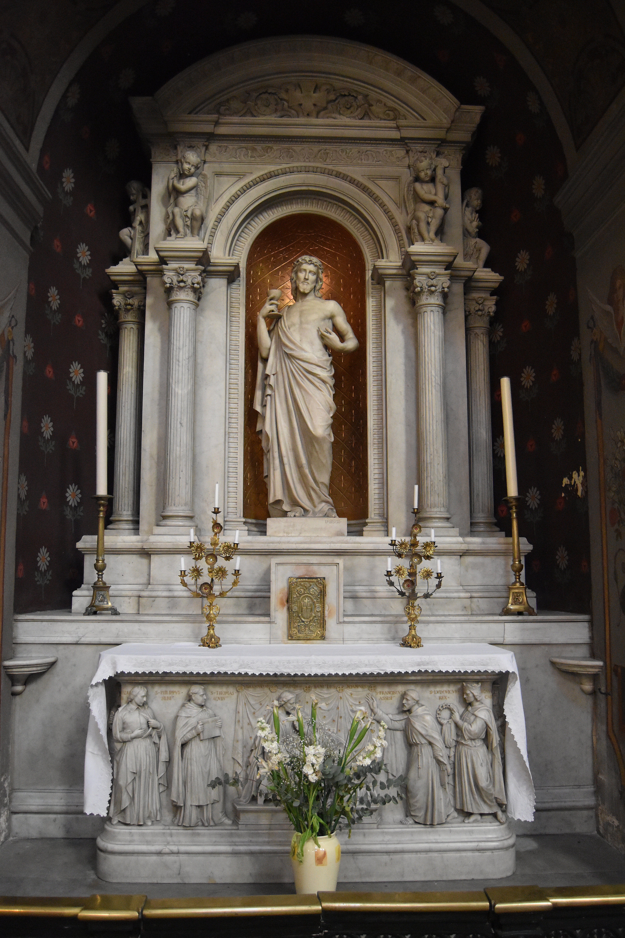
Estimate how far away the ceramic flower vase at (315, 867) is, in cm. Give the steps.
Edges: (298, 833), (298, 894)
True size ≈ 27.8 cm
Apparent size = 894 − 833 = 61 px
Focal length ≈ 820 px
Depth = focal length × true size ÷ apparent size = 820 × 27.8 ÷ 61 = 373.7 cm
